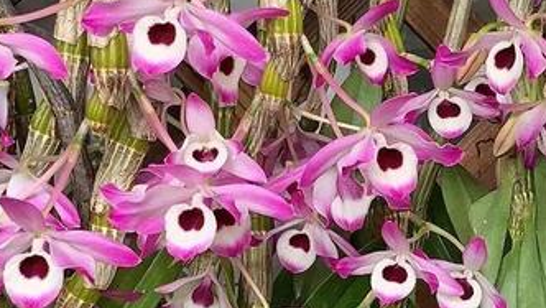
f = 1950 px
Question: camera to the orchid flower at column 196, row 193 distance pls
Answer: 27.9 in

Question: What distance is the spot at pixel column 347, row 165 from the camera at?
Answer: 28.8 in

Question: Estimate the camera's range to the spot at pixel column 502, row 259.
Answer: 30.5 in

